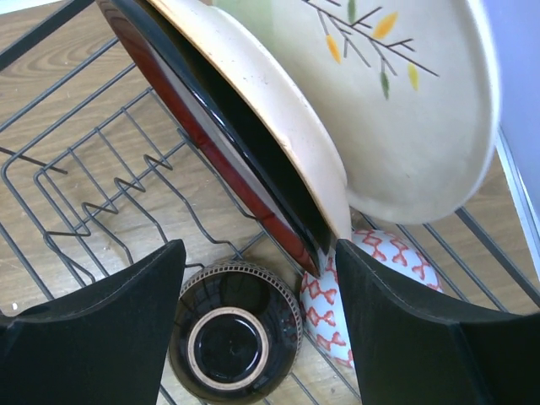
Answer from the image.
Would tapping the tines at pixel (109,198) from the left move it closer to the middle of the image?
Yes
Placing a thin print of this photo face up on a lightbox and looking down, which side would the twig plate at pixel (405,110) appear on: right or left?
Right
